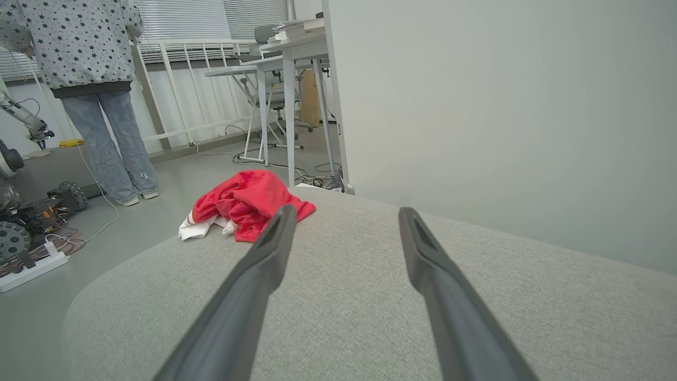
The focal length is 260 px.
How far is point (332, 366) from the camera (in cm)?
23.1
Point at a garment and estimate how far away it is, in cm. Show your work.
Location: (125, 173)
Edge pixels: (94, 94), (129, 200)
Size in the image = √((129 − 94)² + (200 − 94)²) = 112 px
True size ≈ 68.7 cm
Depth = focal length × true size ÷ size in the image = 260 × 68.7 ÷ 112 = 159.5 cm
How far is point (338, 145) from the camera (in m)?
2.528
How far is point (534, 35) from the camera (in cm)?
43.6
